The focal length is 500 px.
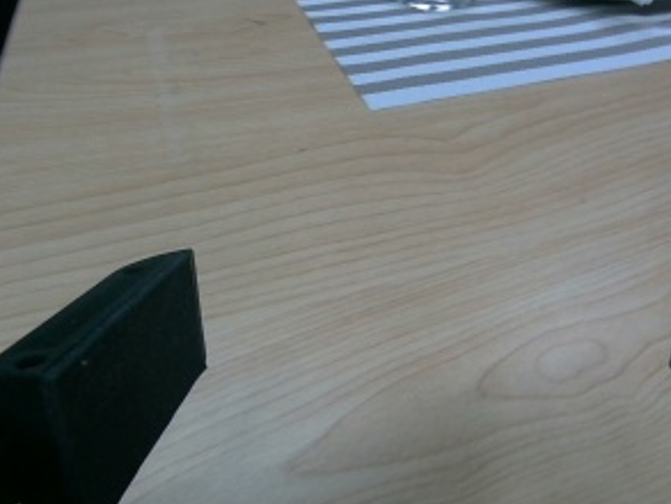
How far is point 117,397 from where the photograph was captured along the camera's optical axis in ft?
0.231

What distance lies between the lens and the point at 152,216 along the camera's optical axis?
204 mm

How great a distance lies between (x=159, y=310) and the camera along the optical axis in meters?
0.081

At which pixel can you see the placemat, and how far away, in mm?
[591, 44], 294 mm

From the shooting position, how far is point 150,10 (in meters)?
0.342

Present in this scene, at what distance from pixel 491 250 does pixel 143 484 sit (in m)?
0.132

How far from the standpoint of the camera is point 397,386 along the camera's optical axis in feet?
0.483

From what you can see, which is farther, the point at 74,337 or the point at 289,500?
the point at 289,500

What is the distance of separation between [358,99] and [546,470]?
19.5 centimetres

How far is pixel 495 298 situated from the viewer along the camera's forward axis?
0.166m

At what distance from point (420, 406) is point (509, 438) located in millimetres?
26

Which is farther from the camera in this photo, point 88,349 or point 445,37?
point 445,37

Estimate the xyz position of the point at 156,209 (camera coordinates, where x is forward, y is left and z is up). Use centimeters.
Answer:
(20.7, 7.0, 1.7)

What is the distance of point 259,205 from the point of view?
8.07 inches

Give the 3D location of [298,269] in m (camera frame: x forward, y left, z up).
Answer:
(0.181, 0.013, -0.006)

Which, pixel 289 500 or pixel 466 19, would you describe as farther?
pixel 466 19

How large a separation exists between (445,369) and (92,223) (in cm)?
14.5

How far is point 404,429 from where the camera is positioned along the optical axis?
13.8cm
